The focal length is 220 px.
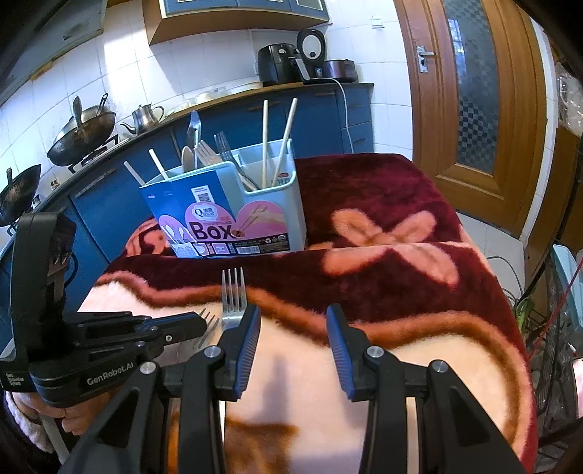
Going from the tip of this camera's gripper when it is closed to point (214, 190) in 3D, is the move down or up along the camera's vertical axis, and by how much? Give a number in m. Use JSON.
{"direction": "up", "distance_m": 0.096}

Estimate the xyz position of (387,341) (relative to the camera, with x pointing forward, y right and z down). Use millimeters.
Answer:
(147, 71, 66)

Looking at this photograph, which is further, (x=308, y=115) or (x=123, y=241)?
(x=308, y=115)

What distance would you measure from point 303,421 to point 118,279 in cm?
33.1

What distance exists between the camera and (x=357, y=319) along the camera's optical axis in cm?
16.8

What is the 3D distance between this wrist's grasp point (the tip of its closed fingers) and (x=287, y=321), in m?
0.055

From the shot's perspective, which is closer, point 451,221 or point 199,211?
point 199,211

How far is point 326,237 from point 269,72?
3.742ft

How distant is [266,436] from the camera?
0.109 meters

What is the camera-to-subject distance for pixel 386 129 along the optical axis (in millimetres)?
1220

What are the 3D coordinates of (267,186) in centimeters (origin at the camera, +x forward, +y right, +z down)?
(25.7, -2.9, -7.9)

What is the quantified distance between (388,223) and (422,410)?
24.3 centimetres

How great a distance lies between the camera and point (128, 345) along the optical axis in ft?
0.330

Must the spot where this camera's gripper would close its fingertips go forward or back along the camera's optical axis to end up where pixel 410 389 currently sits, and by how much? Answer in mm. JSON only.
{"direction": "back", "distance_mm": 66}

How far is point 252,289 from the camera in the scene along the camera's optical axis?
0.694 feet

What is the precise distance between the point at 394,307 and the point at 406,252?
0.232 feet

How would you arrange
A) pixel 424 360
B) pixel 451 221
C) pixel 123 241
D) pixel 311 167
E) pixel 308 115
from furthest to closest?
pixel 308 115, pixel 123 241, pixel 311 167, pixel 451 221, pixel 424 360

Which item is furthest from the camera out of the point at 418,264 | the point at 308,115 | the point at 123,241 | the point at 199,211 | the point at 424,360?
the point at 308,115

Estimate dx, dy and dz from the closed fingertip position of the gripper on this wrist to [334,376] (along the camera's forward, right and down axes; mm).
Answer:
(8, 28, 49)

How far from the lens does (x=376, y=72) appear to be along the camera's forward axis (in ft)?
3.232

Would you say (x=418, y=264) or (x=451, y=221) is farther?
(x=451, y=221)

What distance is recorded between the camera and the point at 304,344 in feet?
0.530

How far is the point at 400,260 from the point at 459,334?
95 mm

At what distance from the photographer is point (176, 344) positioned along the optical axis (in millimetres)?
176

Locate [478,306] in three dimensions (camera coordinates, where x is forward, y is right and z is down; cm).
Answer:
(14.2, 16.3, 4.7)

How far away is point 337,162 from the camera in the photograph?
1.432ft

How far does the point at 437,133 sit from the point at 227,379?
4.800 ft
